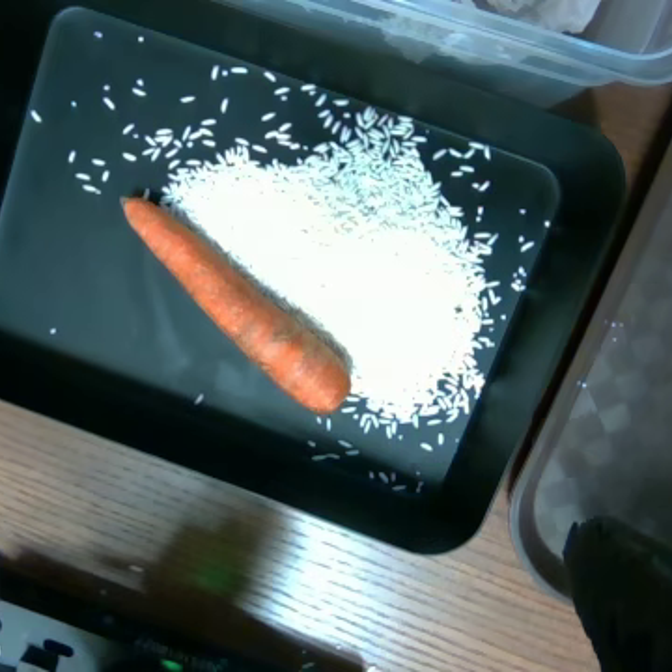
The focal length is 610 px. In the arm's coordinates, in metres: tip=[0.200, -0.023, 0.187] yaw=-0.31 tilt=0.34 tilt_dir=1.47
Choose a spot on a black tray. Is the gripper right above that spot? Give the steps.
Black tray: at (34, 307)
Where the gripper would land: (303, 365)
Offset right in the picture: about -0.134 m
Offset up in the picture: about 0.022 m
Picture right, in the arm's axes = (cos(yaw), sin(yaw)) = (cos(-0.31), sin(-0.31)) = (0.952, -0.305)
Picture up, in the arm's axes = (-sin(yaw), cos(yaw)) = (0.305, 0.952)
Move = offset right * picture right + offset up * picture up = -0.134 * (0.952, -0.305) + 0.022 * (0.305, 0.952) = (-0.121, 0.062) m
New position = tip + move = (0.200, -0.023) + (-0.121, 0.062) = (0.079, 0.039) m
Distance to move = sqrt((-0.121)^2 + 0.062^2) = 0.136 m
Lined up (within 0.02 m)? 0.136 >= 0.02, so no
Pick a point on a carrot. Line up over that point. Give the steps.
Carrot: at (295, 357)
Where the gripper would land: (303, 365)
Offset right in the picture: about -0.003 m
Offset up in the picture: about 0.004 m
Picture right, in the arm's axes = (cos(yaw), sin(yaw)) = (cos(-0.31), sin(-0.31)) = (0.952, -0.305)
Picture up, in the arm's axes = (-sin(yaw), cos(yaw)) = (0.305, 0.952)
Move = offset right * picture right + offset up * picture up = -0.003 * (0.952, -0.305) + 0.004 * (0.305, 0.952) = (-0.002, 0.005) m
New position = tip + move = (0.200, -0.023) + (-0.002, 0.005) = (0.198, -0.018) m
Distance to move = sqrt((-0.002)^2 + 0.005^2) = 0.005 m
Lined up before moving (within 0.02 m)? 0.005 < 0.02, so yes
